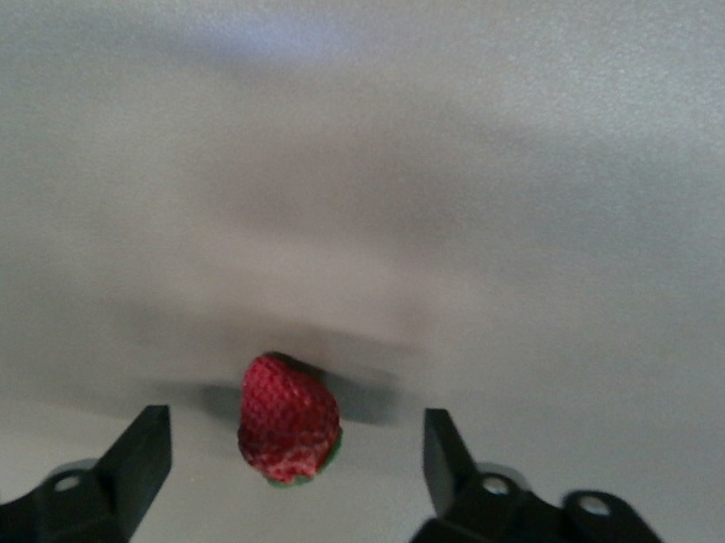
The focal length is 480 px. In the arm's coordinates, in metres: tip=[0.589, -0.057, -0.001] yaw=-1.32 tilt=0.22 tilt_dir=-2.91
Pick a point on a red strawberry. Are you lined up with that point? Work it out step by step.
Red strawberry: pixel (289, 431)
Spot straight below the gripper: (301, 422)
Error right in the image: about -0.001 m
Error up in the image: about 0.016 m
Image right, in the arm's axes = (cos(yaw), sin(yaw)) = (cos(-1.32), sin(-1.32)) = (0.248, -0.969)
Image up, in the arm's axes = (-sin(yaw), cos(yaw)) = (0.969, 0.248)
Move = error right * image right + error up * image up = -0.001 * (0.248, -0.969) + 0.016 * (0.969, 0.248) = (0.015, 0.005) m
New position = tip + move = (0.589, -0.057) + (0.015, 0.005) = (0.604, -0.052) m
Distance to move = sqrt(0.015^2 + 0.005^2) = 0.016 m
Lined up (within 0.02 m)? 0.016 < 0.02, so yes
